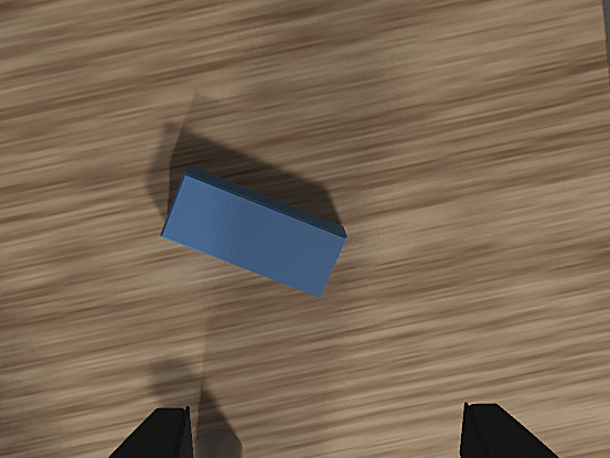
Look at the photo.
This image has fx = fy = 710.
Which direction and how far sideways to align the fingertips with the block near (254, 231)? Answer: 3.3 cm left
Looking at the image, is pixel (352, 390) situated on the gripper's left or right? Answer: right
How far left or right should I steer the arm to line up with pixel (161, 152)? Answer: 9.3 cm left
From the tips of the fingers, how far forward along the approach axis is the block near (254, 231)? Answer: about 27.1 cm
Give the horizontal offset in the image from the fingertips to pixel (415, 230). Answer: 7.3 cm right
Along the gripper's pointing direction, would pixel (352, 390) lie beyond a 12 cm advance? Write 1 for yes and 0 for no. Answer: 1
